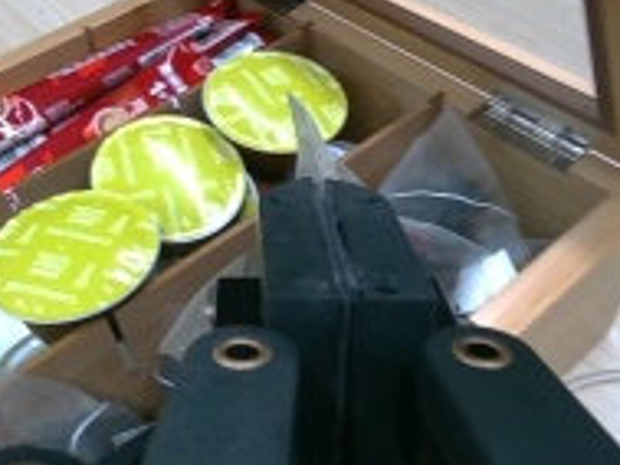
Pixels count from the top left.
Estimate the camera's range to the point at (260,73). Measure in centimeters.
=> 26.7 centimeters
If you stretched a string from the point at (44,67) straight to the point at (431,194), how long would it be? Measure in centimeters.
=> 17.3 centimeters
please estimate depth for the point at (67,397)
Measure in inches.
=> 7.3 inches
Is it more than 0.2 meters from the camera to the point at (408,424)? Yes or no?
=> no
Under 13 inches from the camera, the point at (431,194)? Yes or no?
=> yes
